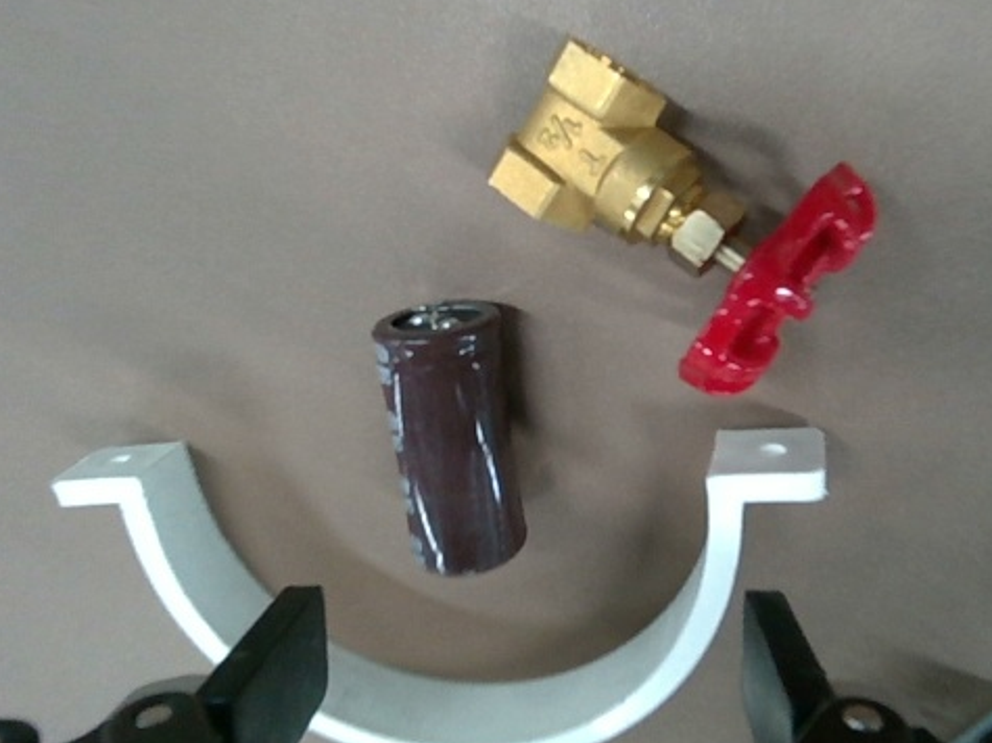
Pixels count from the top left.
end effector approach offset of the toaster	can't see any toaster
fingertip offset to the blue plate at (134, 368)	not in the image
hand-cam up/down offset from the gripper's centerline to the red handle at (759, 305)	up 6.9 cm
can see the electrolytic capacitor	yes
